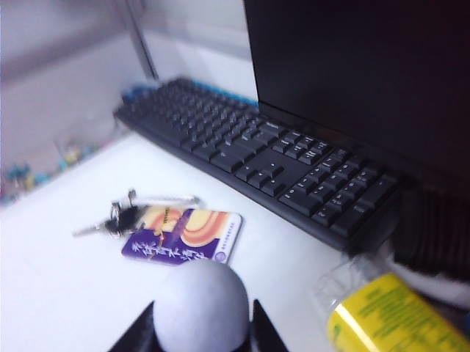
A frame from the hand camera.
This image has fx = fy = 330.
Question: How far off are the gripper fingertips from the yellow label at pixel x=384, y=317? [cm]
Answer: ~13.5 centimetres

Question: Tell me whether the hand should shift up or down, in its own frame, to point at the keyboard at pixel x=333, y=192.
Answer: down

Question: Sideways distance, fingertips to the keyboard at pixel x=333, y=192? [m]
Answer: right by 0.092 metres

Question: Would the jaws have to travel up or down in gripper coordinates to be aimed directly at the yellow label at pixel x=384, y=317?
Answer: down

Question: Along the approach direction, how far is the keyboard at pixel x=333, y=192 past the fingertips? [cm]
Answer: ~19.3 centimetres

